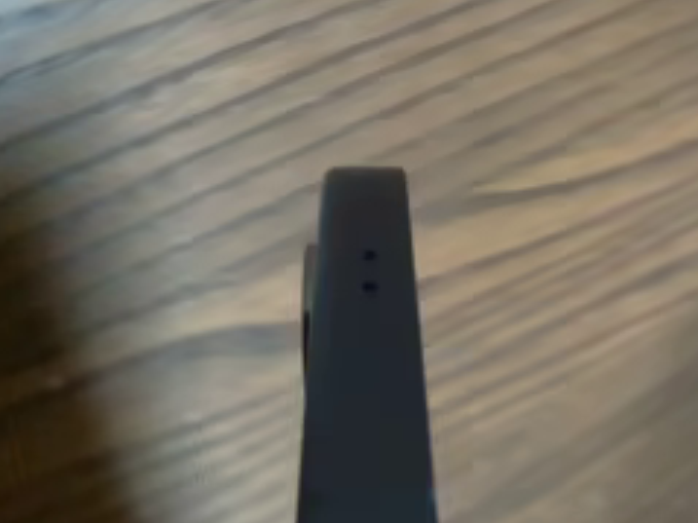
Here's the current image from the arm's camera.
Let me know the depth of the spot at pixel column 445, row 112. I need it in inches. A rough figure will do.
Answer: 7 inches
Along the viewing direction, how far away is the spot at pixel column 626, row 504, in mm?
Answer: 253 millimeters
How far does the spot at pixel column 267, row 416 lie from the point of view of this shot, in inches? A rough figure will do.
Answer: 7 inches
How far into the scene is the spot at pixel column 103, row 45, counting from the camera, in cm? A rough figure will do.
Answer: 14 centimeters
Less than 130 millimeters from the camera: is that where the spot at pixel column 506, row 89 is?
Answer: no
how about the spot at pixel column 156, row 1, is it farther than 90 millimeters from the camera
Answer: yes
